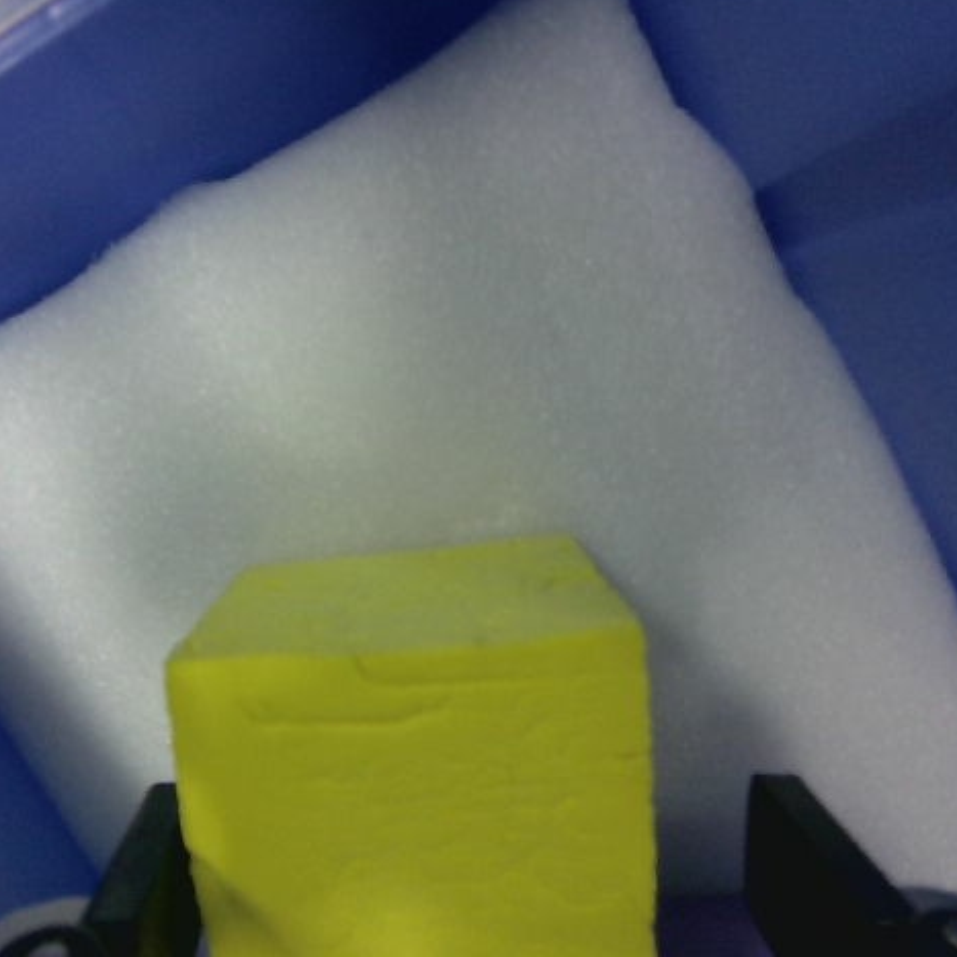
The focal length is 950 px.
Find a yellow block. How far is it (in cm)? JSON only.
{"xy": [414, 730], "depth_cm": 12.1}
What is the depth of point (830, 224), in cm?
14.8
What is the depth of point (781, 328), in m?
0.17
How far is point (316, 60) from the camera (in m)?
0.16
